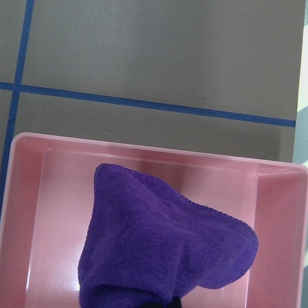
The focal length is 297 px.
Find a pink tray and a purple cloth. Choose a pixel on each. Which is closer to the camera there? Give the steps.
Pink tray: at (29, 212), depth ≈ 37.4 cm
Purple cloth: at (163, 244), depth ≈ 16.4 cm
Compare the depths: 16.4 < 37.4
Answer: purple cloth
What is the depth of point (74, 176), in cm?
40.5
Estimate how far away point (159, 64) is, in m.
0.428
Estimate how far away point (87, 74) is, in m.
0.418
